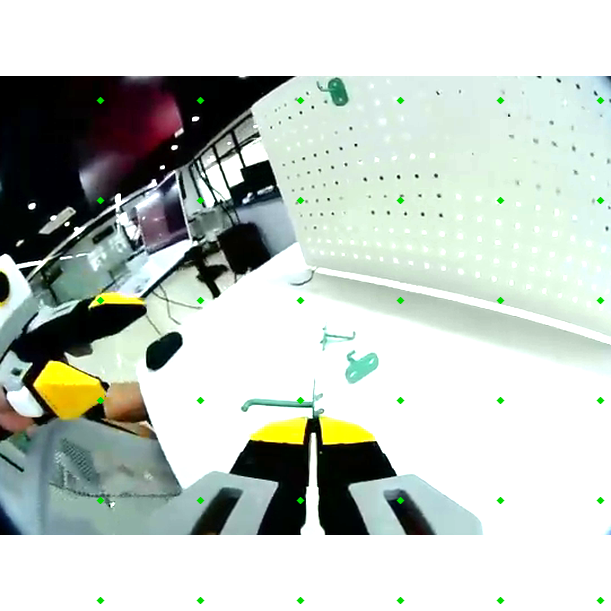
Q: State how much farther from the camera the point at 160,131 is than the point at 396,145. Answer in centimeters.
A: It's 16.7 centimeters deeper.
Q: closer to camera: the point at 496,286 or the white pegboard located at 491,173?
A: the white pegboard located at 491,173
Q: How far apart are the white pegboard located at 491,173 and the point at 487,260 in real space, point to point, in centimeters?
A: Just about 11.2 centimeters.
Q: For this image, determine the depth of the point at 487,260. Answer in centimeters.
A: The depth is 23.4 centimeters.
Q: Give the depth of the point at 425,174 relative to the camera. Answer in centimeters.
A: It's about 23.0 centimeters away.
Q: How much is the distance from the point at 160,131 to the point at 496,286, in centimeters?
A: The distance is about 75.6 centimeters.
